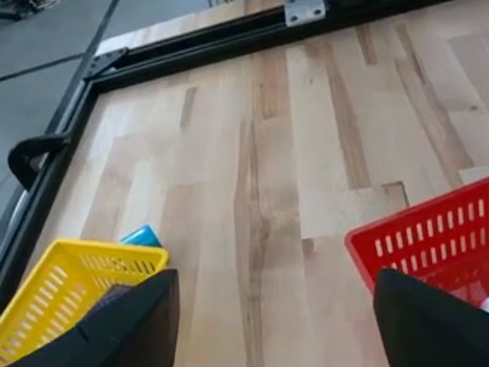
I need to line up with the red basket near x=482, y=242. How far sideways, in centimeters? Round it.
15 cm right
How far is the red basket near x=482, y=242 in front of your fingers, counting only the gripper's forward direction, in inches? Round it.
7 in
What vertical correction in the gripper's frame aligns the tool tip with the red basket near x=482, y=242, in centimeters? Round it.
7 cm down
